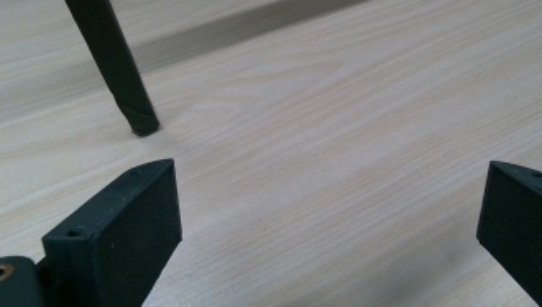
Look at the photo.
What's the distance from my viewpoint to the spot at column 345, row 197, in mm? I'd estimate 198 mm.
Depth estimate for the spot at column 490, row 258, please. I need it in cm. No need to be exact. Looks like 16 cm.
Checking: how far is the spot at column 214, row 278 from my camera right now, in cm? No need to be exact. Roughly 18 cm.
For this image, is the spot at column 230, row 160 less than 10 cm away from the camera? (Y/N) N
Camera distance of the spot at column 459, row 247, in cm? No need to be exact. 17 cm or so.
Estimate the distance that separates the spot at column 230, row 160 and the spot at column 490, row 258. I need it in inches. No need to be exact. They're about 6 in apart.
